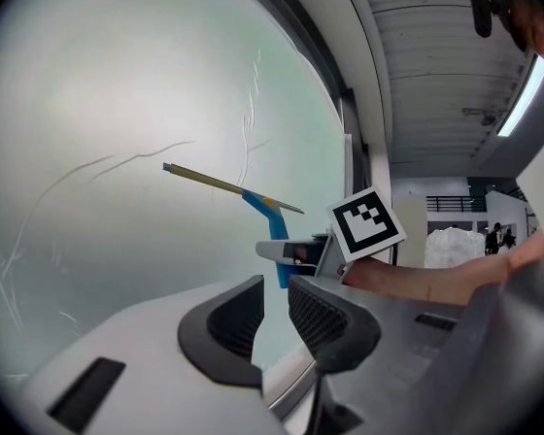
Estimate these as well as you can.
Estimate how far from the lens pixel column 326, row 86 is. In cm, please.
That's 94.0cm.
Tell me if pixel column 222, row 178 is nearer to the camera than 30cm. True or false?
True
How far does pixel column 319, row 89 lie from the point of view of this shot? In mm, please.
Roughly 569mm.
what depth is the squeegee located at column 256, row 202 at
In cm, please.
25.0cm or so.
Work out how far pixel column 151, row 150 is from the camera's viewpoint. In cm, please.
14.2cm, roughly.
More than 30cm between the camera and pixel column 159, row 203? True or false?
False
